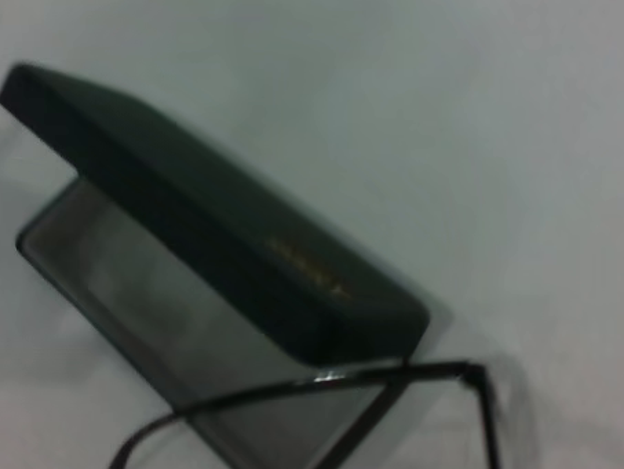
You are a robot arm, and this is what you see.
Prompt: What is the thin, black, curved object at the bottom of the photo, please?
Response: Part of a pair of glasses

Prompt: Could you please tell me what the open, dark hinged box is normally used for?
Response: Storing eyeglasses

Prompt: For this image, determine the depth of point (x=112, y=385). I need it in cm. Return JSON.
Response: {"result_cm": 32.0}

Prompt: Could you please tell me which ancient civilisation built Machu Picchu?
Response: The Inca

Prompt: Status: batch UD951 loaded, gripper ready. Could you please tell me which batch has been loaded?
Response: UD951

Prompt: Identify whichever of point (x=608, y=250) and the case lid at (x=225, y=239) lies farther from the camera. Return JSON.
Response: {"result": "point (x=608, y=250)"}

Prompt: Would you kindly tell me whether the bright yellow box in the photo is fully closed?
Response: The box is dark, not yellow, and it's open

